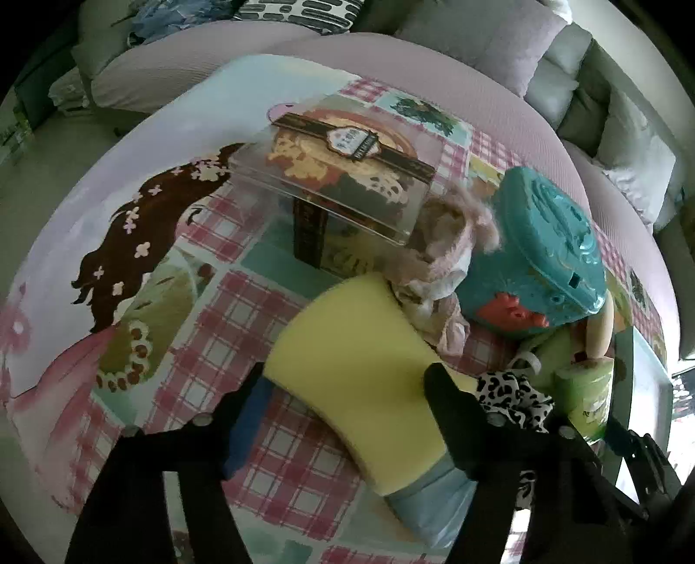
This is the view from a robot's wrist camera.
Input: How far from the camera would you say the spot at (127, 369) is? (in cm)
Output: Depth: 11.4 cm.
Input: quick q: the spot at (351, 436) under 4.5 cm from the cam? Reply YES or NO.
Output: NO
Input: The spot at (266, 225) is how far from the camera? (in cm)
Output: Roughly 16.7 cm from the viewpoint.
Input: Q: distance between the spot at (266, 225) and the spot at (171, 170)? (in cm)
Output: That's roughly 10.1 cm.
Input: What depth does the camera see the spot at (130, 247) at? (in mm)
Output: Roughly 138 mm.
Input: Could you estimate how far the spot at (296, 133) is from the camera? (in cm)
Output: That's 12.1 cm.
